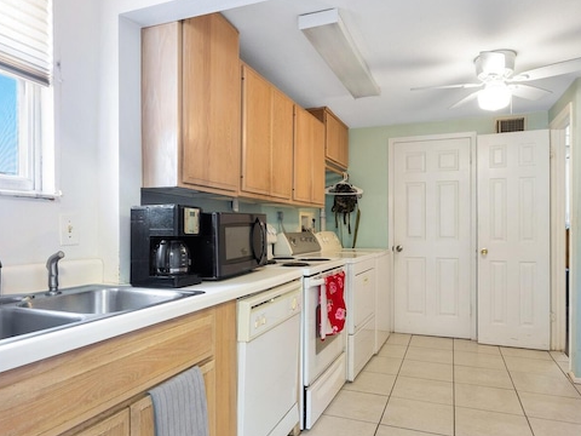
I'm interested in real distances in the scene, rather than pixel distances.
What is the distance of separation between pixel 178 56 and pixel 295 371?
167cm

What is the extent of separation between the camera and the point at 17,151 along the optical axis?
61.3 inches

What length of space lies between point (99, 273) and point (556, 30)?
8.91 feet

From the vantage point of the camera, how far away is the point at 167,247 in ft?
5.47

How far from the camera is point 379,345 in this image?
11.6 ft

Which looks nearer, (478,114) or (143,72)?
(143,72)

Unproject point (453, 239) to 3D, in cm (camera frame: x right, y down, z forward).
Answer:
(171, 23, 405)

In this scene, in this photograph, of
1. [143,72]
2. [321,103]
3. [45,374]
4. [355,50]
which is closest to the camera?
[45,374]

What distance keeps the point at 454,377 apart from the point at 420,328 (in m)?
1.22

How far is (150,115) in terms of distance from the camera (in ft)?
6.15

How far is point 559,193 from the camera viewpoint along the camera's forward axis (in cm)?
358

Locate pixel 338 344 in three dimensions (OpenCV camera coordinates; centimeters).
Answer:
(34, 89, 269)

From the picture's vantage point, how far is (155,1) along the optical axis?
5.61 feet

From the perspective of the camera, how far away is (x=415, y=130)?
4.23 meters

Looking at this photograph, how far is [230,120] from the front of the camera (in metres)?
2.19

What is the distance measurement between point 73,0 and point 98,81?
325 mm

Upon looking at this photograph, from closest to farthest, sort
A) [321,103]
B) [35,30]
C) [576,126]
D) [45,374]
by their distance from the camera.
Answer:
[45,374] < [35,30] < [576,126] < [321,103]

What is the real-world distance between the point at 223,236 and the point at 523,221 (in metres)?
3.16

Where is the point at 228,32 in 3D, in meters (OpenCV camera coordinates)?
(-0.33, -0.99, 2.15)

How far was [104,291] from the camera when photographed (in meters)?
1.56

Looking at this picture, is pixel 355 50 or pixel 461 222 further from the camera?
pixel 461 222

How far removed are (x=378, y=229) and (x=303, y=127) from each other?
5.47ft
